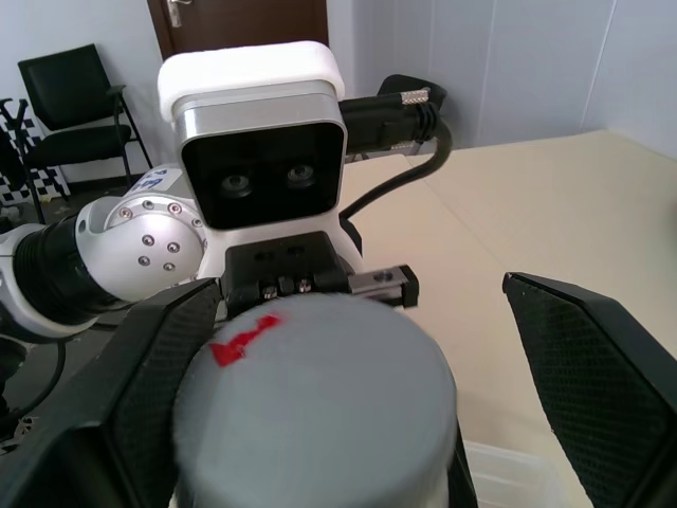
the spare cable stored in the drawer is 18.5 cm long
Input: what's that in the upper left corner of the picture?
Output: it's a black chair with armrests.
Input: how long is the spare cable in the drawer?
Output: the spare cable is 18.5 cm long.
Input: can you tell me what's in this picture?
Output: a round grey object with a colored mark sits close to the camera between black gripper fingers, with a white robot arm, a pale tabletop and an office chair behind it.
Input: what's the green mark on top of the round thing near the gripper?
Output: the mark is red, not green
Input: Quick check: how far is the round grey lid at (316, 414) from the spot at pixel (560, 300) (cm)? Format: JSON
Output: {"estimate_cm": 5.1}
